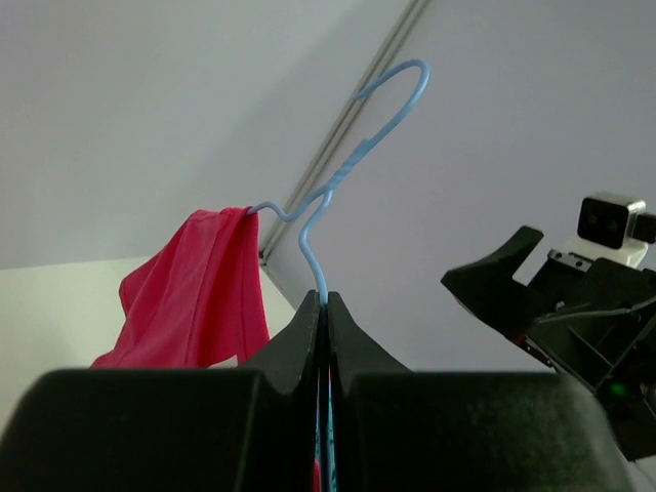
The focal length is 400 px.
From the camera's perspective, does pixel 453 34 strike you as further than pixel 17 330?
Yes

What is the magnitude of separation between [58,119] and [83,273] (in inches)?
12.05

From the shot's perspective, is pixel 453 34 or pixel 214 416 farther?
pixel 453 34

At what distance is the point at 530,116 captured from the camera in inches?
29.22

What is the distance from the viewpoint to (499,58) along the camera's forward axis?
0.765 metres

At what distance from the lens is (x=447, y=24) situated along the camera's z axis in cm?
81.7

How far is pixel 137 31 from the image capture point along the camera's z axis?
53.5cm

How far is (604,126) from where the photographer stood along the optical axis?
0.679 m

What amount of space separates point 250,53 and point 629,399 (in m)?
0.698

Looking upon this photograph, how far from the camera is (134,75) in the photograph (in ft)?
1.878

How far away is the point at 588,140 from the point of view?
0.693 m

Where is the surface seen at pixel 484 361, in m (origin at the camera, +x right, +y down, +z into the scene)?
(0.321, 0.231, 0.825)

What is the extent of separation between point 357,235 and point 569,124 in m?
0.490

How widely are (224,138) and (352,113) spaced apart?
0.327m

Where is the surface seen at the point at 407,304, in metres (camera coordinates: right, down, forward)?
(0.178, 0.126, 0.916)

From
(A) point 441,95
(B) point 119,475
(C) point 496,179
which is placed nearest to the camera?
(B) point 119,475

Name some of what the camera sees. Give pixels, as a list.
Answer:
- blue hanger (409, 107)

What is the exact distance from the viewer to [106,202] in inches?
27.29
